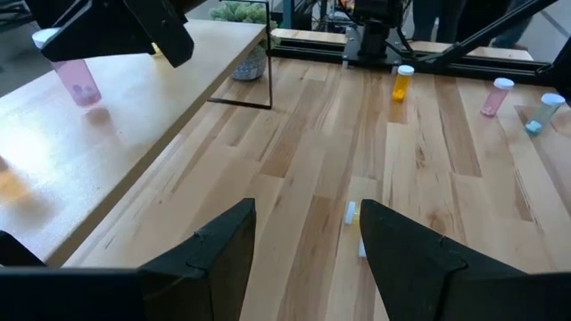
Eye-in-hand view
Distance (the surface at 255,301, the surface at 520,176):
39.3 cm
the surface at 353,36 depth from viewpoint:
71.1 cm
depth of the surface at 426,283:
6.7 cm
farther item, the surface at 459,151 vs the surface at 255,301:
The surface at 459,151
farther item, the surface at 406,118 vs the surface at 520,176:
The surface at 406,118
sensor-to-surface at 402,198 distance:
37.4 cm
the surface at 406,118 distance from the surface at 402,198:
18.8 cm
